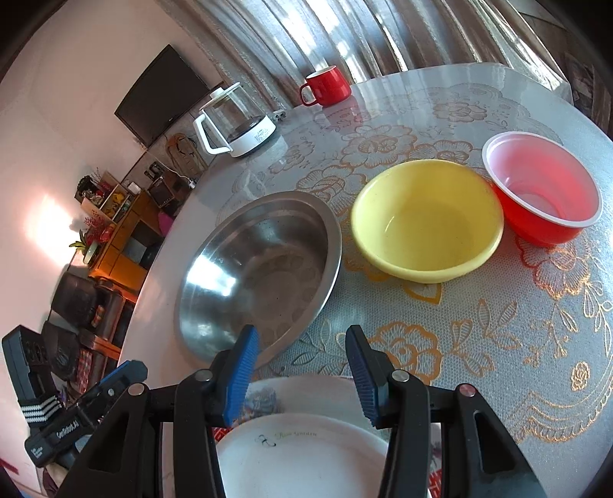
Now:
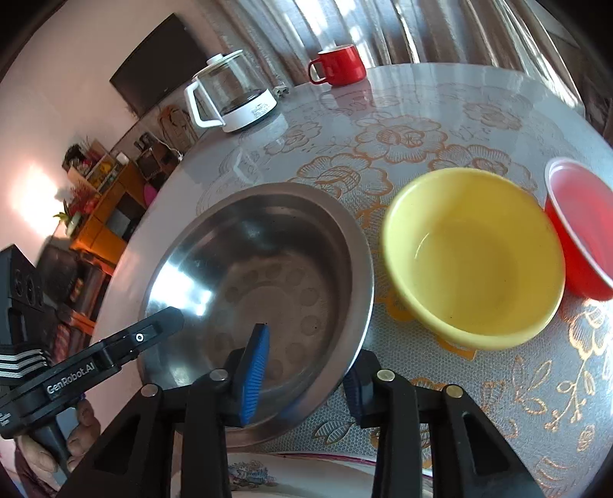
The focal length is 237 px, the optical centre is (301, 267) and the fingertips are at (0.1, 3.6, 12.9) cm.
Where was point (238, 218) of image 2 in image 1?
[249, 223]
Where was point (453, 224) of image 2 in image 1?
[415, 205]
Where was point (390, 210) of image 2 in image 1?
[357, 201]
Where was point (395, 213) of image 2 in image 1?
[361, 202]
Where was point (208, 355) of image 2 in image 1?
[233, 328]
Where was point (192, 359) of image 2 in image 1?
[219, 332]
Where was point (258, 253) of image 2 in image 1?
[269, 247]
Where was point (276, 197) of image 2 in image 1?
[278, 203]
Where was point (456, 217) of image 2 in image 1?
[416, 199]
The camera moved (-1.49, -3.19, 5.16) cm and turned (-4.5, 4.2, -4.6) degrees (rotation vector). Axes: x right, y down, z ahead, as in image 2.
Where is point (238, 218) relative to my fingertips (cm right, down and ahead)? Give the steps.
Match in image 1: (249, 223)
Lens distortion: small
With the camera's turn undone = (249, 223) rotated by (4.5, -4.2, 4.6) degrees = (234, 197)
Parallax in y = 197 − 218 = -21 px
Pixels from centre = 197 − 267 = -70 px
Depth = (focal length × move down − pixels from centre × move ahead) / parallax = (237 × (-3.19) − (-70) × 5.16) / (-21) = (-756.03 − (-361.2)) / (-21) = -394.83 / (-21) = 18.8 cm
Right of the camera ≈ -5.2 cm
Down from the camera ≈ -4.1 cm
Offset = (right, down, depth) − fingertips = (-5.2, -4.1, 18.8) − (0.1, 3.6, 12.9) = (-5.3, -7.7, 5.9) cm
Would closing now pinch that exact spot? no
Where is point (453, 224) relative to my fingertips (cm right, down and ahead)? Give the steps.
Match in image 1: (415, 205)
Lens distortion: too large to triangulate
Estimated depth ≈ 13.9 cm
Right of the camera ≈ 10.7 cm
Down from the camera ≈ -3.0 cm
Offset = (right, down, depth) − fingertips = (10.7, -3.0, 13.9) − (0.1, 3.6, 12.9) = (10.6, -6.6, 1.0) cm
Would closing now pinch that exact spot? no
